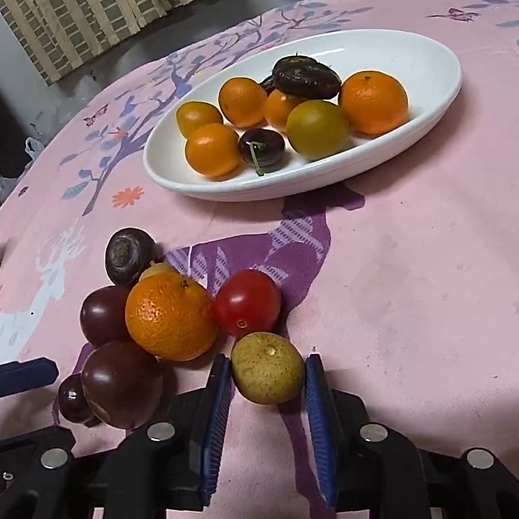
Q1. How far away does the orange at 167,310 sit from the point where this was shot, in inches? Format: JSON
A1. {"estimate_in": 5.7}

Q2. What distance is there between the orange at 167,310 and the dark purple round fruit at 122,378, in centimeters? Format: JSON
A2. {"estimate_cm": 3.5}

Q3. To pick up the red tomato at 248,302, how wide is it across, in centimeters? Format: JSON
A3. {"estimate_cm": 2.7}

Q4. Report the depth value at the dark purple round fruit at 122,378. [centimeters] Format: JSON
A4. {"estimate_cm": 13.6}

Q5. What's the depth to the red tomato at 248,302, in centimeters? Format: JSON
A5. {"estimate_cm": 14.5}

